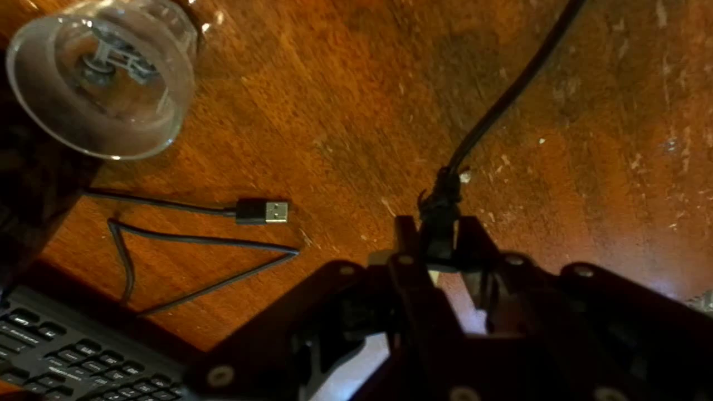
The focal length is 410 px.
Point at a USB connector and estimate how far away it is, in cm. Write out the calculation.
Position in the image: (258, 212)
Endpoints: (235, 211), (288, 211)
Span in the image = 288 - 235 = 53 px
Physical span ≈ 3.0 cm
Depth = focal length * physical span / span in the image = 410 * 3.0 / 53 = 23.2 cm
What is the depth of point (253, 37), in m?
0.187
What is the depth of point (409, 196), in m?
0.256
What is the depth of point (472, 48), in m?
0.199
